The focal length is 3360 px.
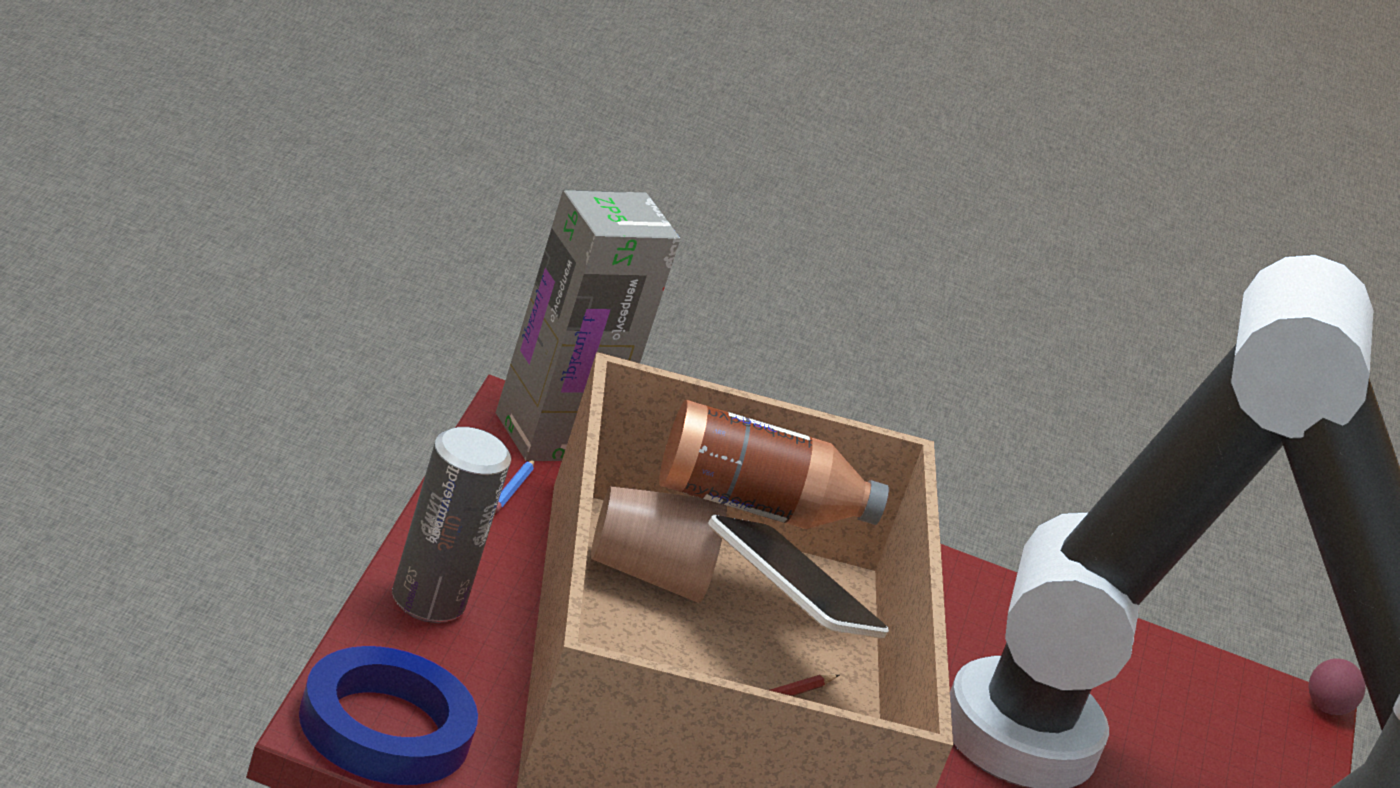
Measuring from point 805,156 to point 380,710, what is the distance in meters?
2.814

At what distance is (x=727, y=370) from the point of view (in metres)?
4.355

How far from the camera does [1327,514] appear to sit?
220.9 centimetres

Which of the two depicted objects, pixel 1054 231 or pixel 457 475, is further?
pixel 1054 231

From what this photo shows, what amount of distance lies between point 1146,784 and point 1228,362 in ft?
1.151

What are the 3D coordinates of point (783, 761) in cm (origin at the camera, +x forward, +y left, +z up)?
(218.1, -5.4, -23.8)

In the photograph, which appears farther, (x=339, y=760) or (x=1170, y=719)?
(x=1170, y=719)

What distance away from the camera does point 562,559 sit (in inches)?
90.77

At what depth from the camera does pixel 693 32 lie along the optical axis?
5.225 meters

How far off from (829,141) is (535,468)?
100.34 inches

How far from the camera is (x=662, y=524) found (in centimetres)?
239.8

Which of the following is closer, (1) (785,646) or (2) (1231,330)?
(1) (785,646)

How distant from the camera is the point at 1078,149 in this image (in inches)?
207.31

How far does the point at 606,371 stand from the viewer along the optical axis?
8.091ft

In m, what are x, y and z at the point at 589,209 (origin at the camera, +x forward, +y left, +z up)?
(2.475, 0.081, 0.136)

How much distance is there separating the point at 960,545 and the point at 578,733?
2.018m

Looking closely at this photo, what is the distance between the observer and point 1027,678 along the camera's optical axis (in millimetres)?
2353
